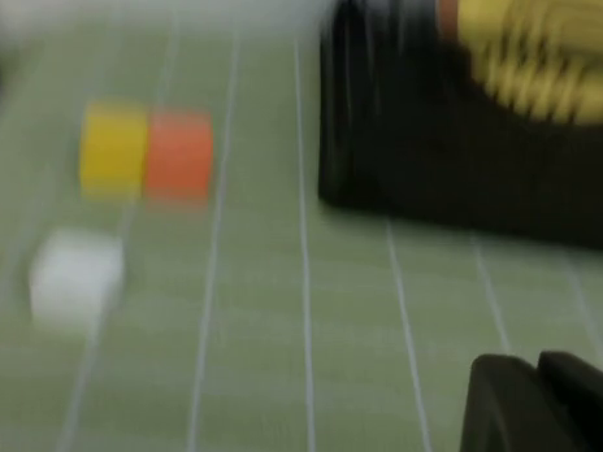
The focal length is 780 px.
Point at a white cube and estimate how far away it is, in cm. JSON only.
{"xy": [76, 276], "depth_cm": 35.1}
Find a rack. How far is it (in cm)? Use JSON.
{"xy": [424, 169], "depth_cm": 44.1}
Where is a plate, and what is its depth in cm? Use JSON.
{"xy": [554, 21], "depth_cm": 55.9}
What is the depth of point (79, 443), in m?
0.309
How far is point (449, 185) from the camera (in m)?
0.441
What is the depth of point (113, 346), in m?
0.352
